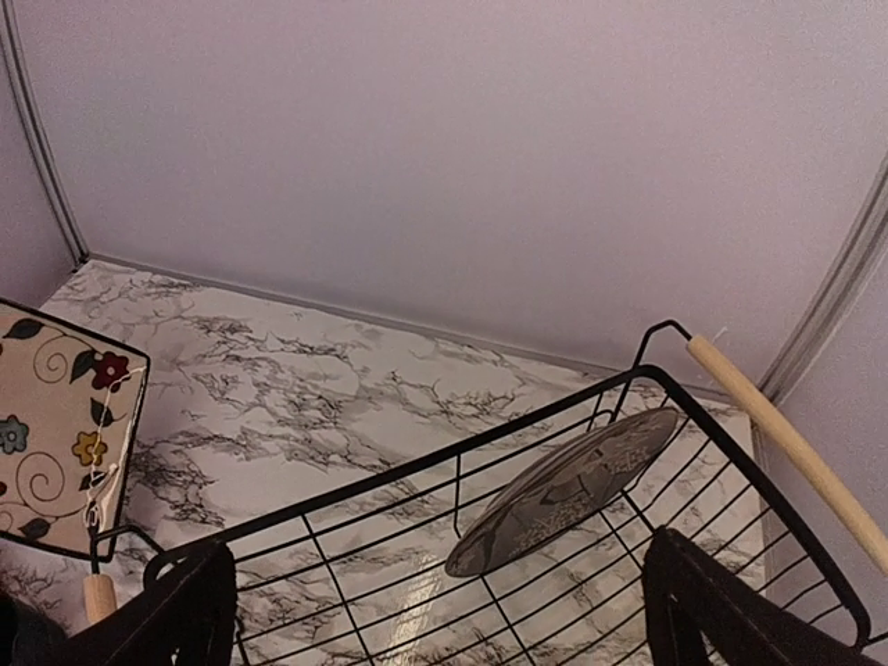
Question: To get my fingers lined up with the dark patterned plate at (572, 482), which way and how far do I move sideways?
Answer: right by 108 mm

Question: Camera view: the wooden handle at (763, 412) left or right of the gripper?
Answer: right

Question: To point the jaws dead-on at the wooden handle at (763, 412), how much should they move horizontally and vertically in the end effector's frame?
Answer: right by 242 mm, down by 93 mm

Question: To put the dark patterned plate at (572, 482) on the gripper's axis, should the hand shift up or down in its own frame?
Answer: down

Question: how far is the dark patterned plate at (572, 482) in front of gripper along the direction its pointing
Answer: roughly 199 mm

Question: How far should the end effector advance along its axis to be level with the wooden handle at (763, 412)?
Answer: roughly 170 mm

